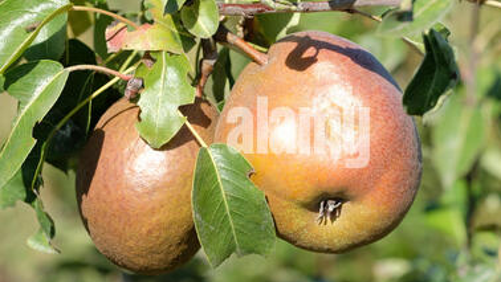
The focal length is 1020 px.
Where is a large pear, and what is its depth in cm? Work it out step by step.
Location: (334, 146)
Endpoints: (278, 43), (371, 241)
Apparent size = √((371 - 278)² + (241 - 43)²) = 219 px
True size ≈ 7.6 cm
Distance = focal length × true size / apparent size = 1020 × 7.6 / 219 = 35.4 cm
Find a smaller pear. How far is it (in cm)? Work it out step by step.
Location: (141, 189)
Endpoints: (135, 272), (138, 107)
Apparent size = √((138 - 135)² + (272 - 107)²) = 165 px
True size ≈ 5.9 cm
Distance = focal length × true size / apparent size = 1020 × 5.9 / 165 = 36.5 cm
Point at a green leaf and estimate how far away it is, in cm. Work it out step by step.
Location: (229, 207)
Endpoints: (212, 146), (243, 254)
Apparent size = √((243 - 212)² + (254 - 146)²) = 112 px
True size ≈ 3.9 cm
Distance = focal length × true size / apparent size = 1020 × 3.9 / 112 = 35.5 cm
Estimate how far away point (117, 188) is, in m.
0.36
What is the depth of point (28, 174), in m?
0.38
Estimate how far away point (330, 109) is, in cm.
34.3
